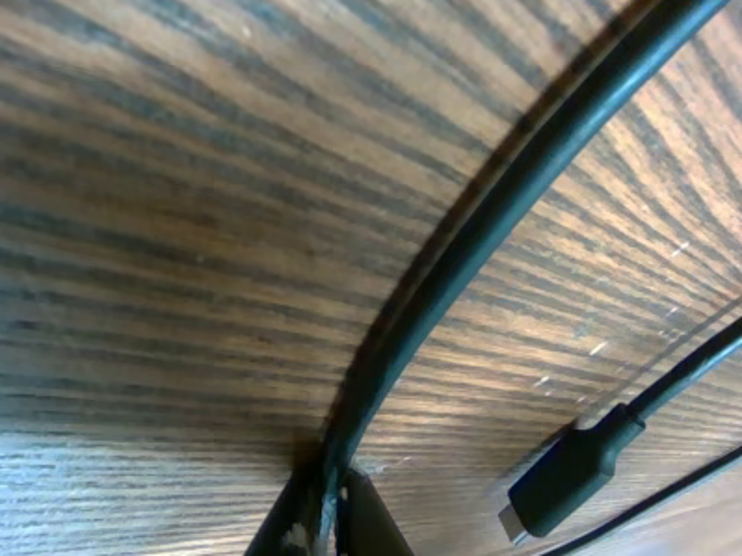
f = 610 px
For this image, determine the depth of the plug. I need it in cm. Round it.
12 centimetres

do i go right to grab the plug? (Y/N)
Y

